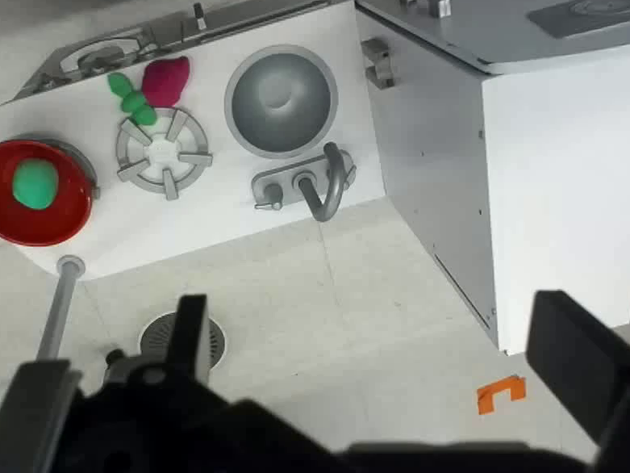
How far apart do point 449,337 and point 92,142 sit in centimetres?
121.4

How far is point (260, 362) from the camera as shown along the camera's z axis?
1.644 meters

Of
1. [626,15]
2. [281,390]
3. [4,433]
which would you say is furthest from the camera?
[281,390]

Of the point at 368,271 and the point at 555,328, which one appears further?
the point at 368,271

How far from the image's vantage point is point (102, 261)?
0.909m

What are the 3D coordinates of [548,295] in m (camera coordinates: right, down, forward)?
(0.060, 0.015, 0.158)

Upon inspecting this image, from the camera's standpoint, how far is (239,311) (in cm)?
155.5

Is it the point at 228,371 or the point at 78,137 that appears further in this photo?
the point at 228,371

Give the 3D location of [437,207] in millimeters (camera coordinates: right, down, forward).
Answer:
(137, -32, 685)

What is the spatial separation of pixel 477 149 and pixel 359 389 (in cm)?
133.9

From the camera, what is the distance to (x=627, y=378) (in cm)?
12.8

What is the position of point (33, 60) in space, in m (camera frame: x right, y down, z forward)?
(-0.573, -0.358, 1.175)

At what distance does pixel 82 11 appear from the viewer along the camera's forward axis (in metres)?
1.158

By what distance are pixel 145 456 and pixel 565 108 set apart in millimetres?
475

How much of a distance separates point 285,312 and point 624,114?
1.157 metres

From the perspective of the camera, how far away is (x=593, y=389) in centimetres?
13.8

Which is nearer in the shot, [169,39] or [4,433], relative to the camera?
[4,433]

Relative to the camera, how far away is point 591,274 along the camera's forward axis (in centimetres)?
59.4

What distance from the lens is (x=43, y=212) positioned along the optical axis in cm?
80.8

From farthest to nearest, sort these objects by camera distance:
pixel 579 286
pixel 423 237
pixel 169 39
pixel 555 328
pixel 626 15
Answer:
pixel 169 39 > pixel 423 237 > pixel 579 286 > pixel 626 15 > pixel 555 328

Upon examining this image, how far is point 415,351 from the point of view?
5.628ft

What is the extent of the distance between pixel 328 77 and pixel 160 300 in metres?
0.881

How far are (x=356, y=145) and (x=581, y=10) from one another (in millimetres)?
390
